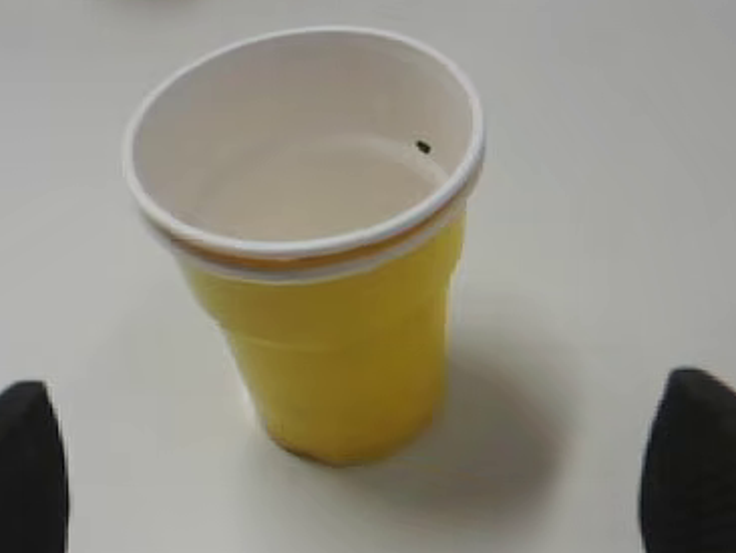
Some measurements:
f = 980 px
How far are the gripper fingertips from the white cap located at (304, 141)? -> 117 mm
